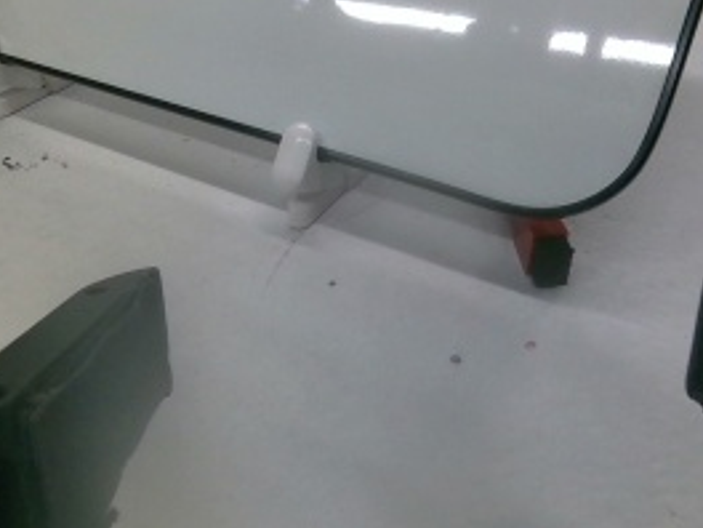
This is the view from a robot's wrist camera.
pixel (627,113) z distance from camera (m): 0.15
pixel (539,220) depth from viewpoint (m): 0.16
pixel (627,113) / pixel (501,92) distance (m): 0.03
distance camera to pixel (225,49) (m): 0.20
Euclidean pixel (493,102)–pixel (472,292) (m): 0.06
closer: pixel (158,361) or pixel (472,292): pixel (158,361)
